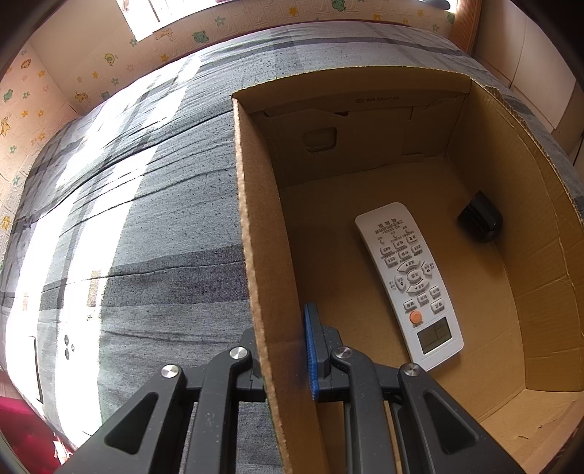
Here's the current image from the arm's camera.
[INFO] depth reading for pixel [372, 188]: 200 mm
[INFO] more remote of pixel [165, 370] and pixel [375, 352]: pixel [375, 352]
[INFO] pixel [222, 95] depth (from camera): 335 mm
[INFO] pixel [330, 159] observed depth: 193 mm
[INFO] estimated depth of pixel [456, 167]: 186 mm
